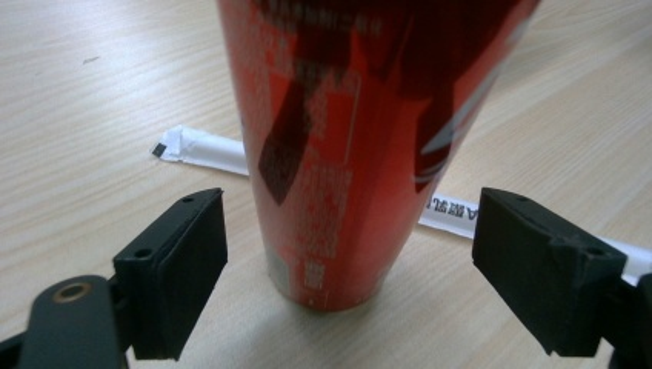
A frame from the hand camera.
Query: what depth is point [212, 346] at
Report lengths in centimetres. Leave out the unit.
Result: 13.5
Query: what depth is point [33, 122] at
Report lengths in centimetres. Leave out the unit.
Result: 20.0
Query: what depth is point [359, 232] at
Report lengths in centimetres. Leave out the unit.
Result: 8.6
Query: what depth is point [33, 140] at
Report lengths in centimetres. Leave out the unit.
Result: 19.1
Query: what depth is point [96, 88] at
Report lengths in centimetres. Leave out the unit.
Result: 22.0
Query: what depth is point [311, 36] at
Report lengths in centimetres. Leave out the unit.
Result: 4.7
